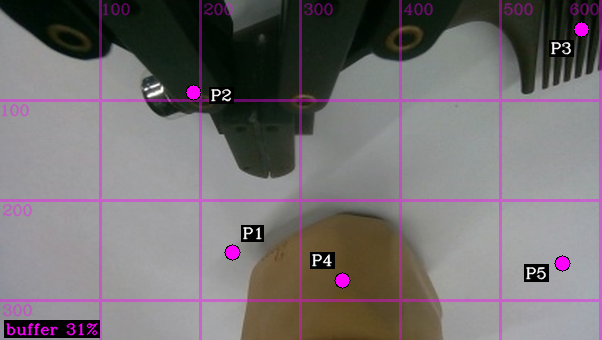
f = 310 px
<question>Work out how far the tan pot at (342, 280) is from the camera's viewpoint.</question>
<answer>The camera is 10.9 cm from the tan pot at (342, 280).</answer>
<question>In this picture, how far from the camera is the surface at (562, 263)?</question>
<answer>The camera is 13.4 cm from the surface at (562, 263).</answer>
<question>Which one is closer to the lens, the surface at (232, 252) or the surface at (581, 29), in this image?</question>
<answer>The surface at (581, 29) is closer.</answer>
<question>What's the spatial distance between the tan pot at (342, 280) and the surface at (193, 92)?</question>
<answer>I get 7.9 cm.</answer>
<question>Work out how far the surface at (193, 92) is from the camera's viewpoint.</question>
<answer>6.6 cm from the camera.</answer>
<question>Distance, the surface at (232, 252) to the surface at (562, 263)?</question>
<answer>Close to 15.6 cm.</answer>
